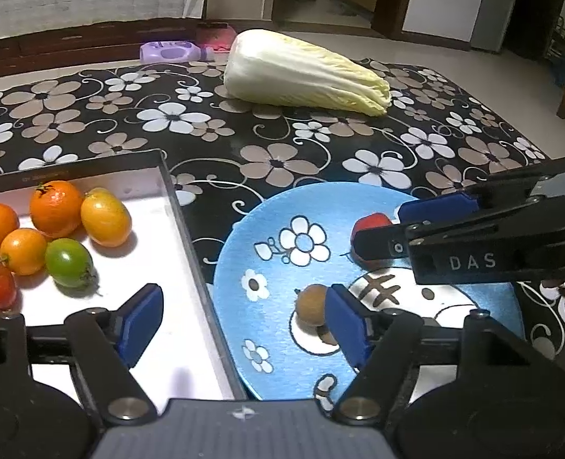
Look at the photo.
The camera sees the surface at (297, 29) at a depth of 2297mm.
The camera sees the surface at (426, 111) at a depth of 519mm.
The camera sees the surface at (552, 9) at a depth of 2894mm.
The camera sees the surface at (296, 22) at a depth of 2390mm.
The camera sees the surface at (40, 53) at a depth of 1358mm.
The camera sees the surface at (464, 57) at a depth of 2614mm.
